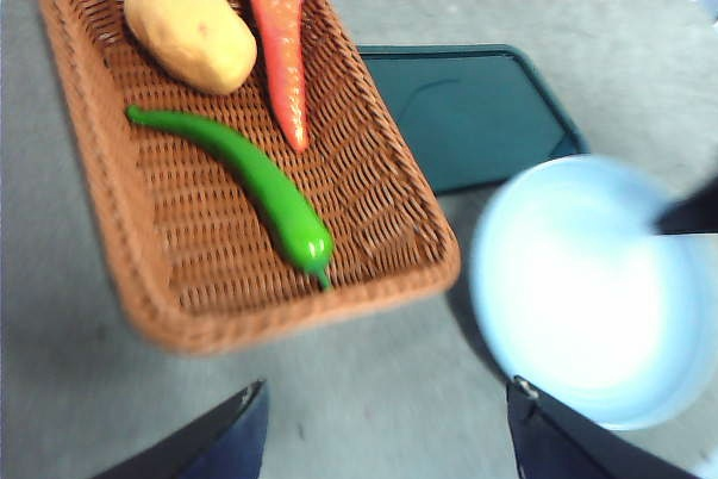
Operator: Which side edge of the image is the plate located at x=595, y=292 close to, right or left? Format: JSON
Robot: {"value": "right"}
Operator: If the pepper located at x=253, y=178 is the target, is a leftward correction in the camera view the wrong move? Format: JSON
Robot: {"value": "no"}
